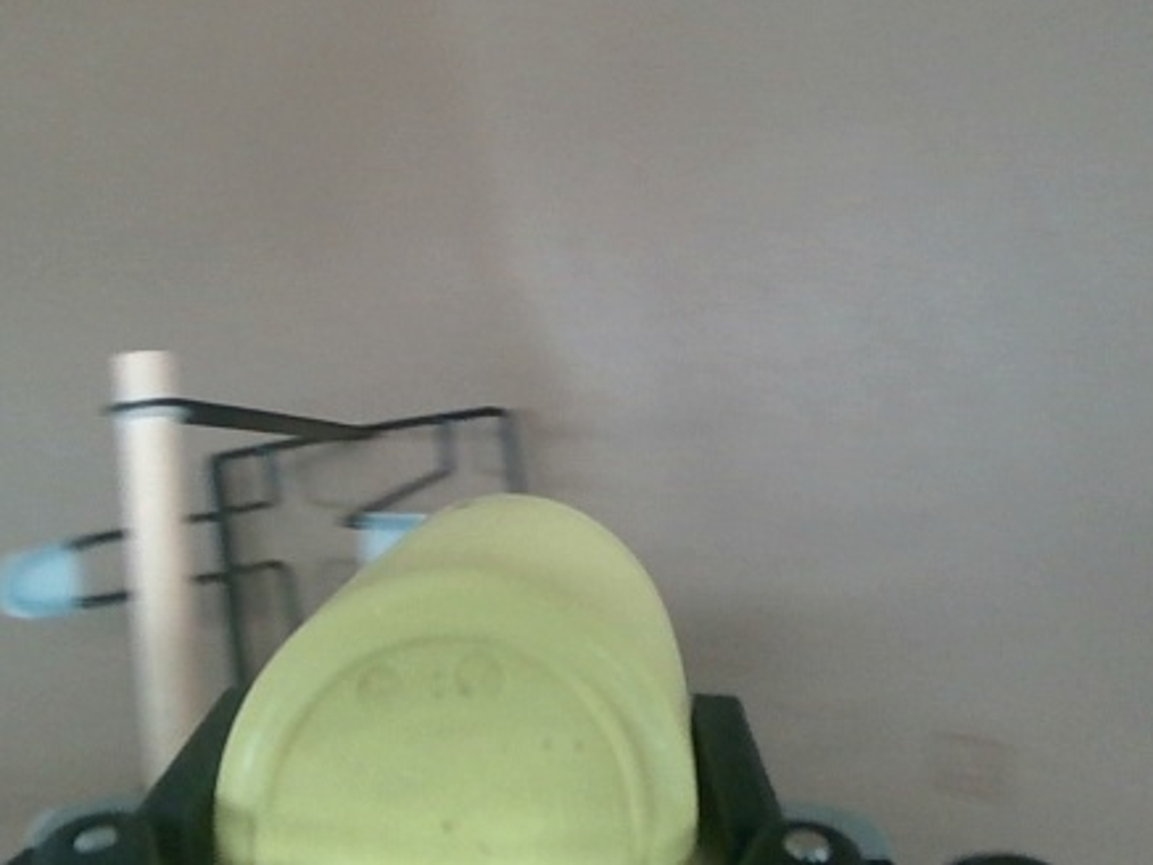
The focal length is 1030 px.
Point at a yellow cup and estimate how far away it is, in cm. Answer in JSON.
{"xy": [457, 792], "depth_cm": 11.9}
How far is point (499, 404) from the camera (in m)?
0.43
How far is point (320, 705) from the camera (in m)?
0.12
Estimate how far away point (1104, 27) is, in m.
0.41
